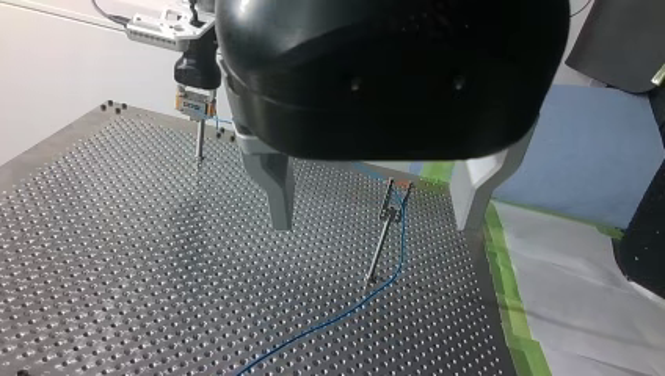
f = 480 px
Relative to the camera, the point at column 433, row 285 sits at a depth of 72.3 centimetres.
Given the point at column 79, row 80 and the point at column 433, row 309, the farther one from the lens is the point at column 79, row 80.
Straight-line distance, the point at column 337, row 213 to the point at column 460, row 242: 22.5 centimetres.
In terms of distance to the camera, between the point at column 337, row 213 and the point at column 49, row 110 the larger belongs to the point at column 49, row 110.
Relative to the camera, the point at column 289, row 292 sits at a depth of 64.1 centimetres.
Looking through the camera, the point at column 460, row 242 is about 85.2 centimetres away.
